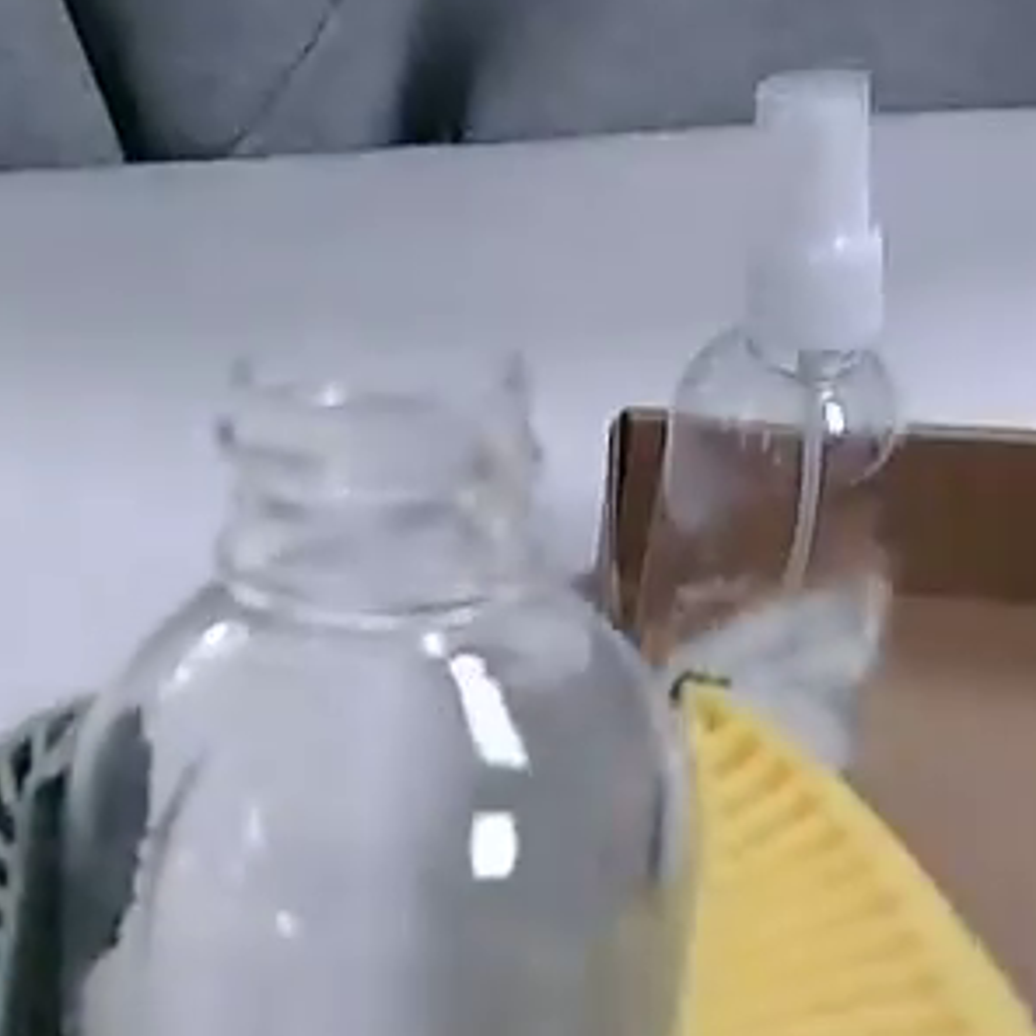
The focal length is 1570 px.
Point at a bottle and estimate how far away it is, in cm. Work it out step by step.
Location: (768, 554)
Opposite edges: (677, 391), (898, 430)
Size in the image = √((898 − 677)² + (430 − 391)²) = 224 px
Real size ≈ 3.9 cm
Distance = focal length × real size / size in the image = 1570 × 3.9 / 224 = 27.3 cm
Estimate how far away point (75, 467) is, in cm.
39.9
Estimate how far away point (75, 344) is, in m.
0.427
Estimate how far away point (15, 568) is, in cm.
37.9
